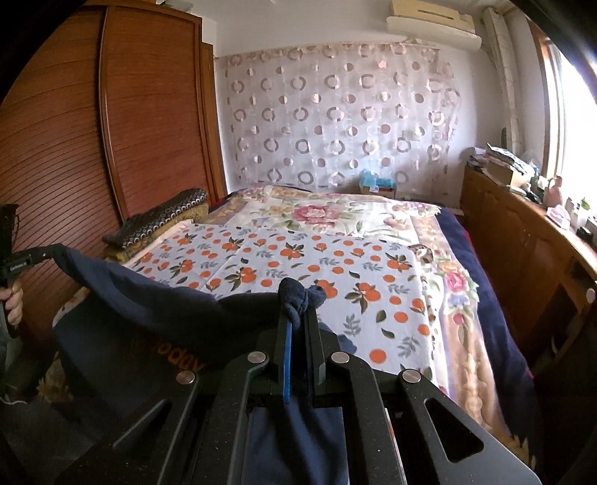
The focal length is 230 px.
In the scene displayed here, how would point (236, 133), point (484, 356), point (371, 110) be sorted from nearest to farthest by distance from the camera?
point (484, 356), point (371, 110), point (236, 133)

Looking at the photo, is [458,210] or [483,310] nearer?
[483,310]

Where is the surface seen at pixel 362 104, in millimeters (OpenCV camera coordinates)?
(590, -1338, 1623)

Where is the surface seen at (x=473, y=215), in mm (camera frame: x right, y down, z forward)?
(1481, -380, 1484)

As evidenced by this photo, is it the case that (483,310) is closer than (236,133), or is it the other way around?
(483,310)

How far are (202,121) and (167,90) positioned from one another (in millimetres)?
331

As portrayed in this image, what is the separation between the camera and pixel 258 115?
190.7 centimetres

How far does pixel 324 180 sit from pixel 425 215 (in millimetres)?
1157

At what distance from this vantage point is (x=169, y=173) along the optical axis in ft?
3.416

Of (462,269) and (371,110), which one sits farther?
(371,110)

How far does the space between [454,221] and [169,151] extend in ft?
5.188

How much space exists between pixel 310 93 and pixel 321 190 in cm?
93.5

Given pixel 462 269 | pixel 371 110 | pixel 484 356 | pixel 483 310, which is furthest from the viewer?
pixel 371 110

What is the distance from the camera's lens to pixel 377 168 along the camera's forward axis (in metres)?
1.889

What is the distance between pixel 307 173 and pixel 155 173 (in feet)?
4.792

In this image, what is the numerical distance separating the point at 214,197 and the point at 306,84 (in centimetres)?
131.5

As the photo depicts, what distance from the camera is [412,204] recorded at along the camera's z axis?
1.292 meters

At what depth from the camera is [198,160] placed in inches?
48.56

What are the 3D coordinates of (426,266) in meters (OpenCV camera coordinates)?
(0.441, 0.017, 0.688)

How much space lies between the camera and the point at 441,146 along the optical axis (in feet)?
5.161

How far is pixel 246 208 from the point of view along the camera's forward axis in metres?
1.282

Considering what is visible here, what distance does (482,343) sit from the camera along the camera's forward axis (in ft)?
1.351

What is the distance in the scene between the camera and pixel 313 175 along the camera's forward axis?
208.6 centimetres
